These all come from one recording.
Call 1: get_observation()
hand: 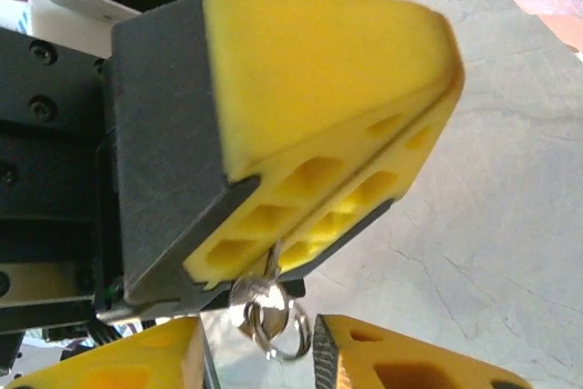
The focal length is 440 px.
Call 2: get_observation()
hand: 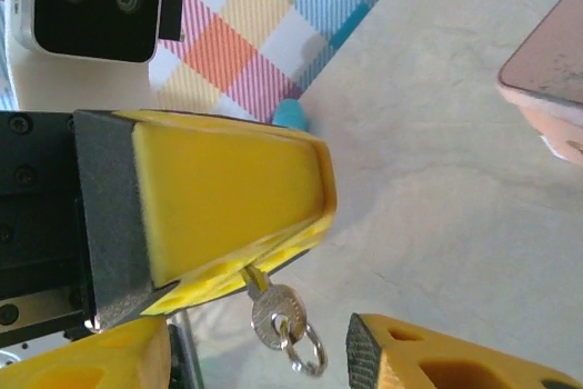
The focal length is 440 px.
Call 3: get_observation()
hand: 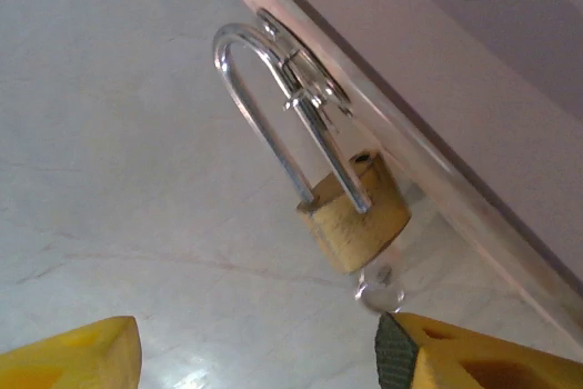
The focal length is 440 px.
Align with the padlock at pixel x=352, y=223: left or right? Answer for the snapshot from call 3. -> right
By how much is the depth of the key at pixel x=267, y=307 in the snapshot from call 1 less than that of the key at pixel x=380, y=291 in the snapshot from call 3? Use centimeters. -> 5.5 cm
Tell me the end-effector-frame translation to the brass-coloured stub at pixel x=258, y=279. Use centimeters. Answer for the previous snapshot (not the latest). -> left by 0.0 cm; up by 0.5 cm; forward by 1.4 cm
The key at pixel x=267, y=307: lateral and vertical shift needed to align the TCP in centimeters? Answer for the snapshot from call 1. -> right by 0.2 cm; up by 0.7 cm
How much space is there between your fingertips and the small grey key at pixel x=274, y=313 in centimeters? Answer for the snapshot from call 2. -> 0.7 cm
